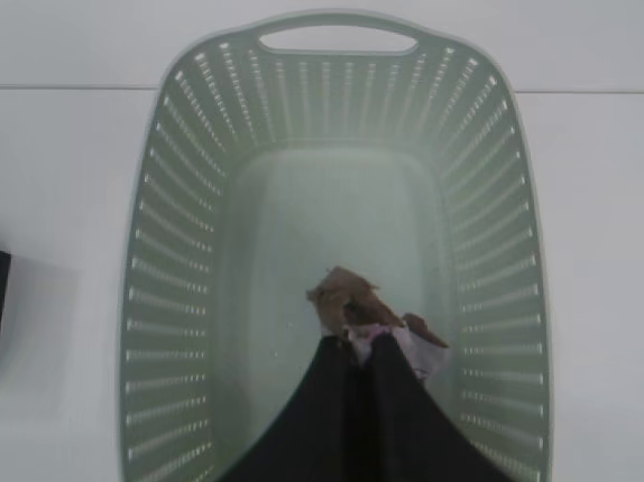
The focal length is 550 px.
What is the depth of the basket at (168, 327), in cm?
21.3
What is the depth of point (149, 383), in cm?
21.2
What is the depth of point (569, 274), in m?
0.312
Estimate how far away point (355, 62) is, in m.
0.252
